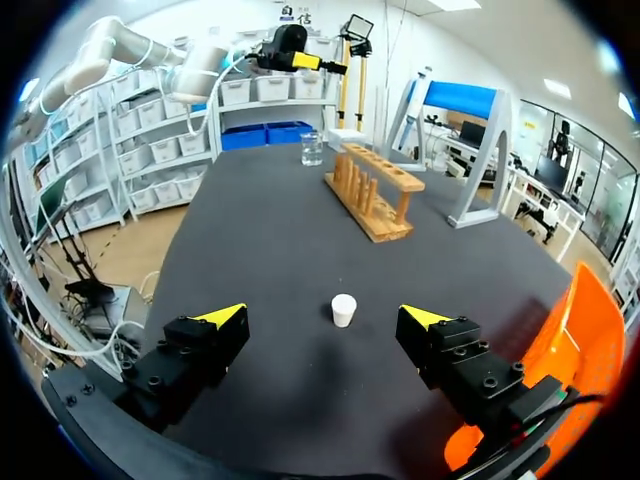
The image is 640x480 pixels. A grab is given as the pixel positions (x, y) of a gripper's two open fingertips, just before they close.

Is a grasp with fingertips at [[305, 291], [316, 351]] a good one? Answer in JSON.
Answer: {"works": false, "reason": "misses"}

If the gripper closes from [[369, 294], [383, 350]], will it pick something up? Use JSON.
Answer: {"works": false, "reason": "misses"}

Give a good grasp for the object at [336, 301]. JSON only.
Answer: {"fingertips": [[319, 312], [364, 318]]}

